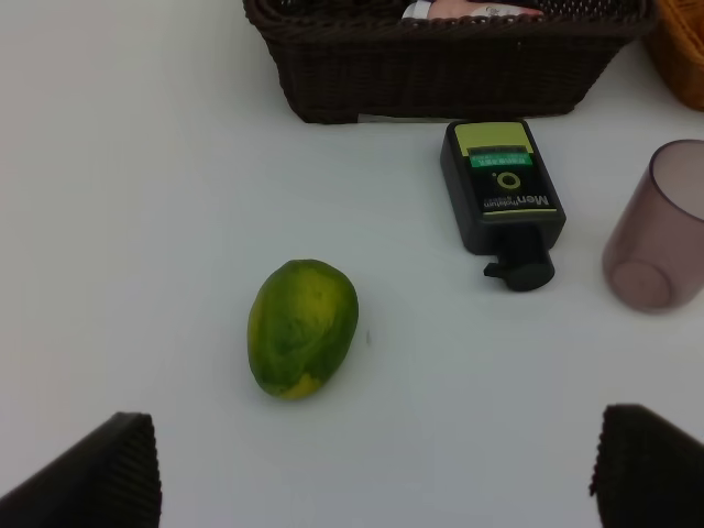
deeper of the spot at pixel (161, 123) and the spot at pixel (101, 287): The spot at pixel (161, 123).
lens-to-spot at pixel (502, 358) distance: 42.0 cm.
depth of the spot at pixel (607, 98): 58.0 cm.
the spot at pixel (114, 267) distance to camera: 44.2 cm.
